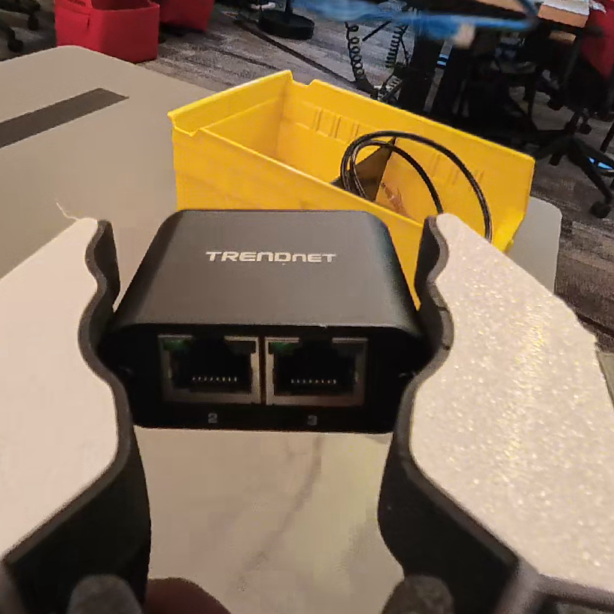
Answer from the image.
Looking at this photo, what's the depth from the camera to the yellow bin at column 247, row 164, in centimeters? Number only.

48.9

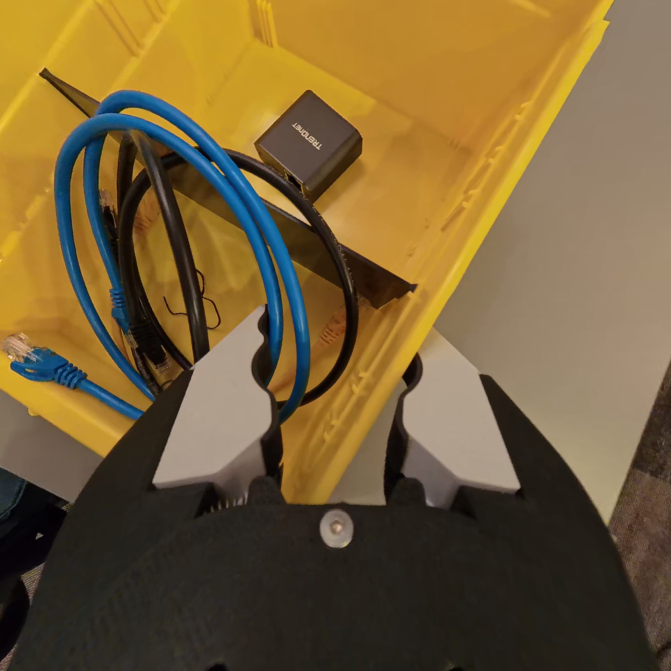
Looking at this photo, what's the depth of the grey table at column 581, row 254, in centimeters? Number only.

19.8

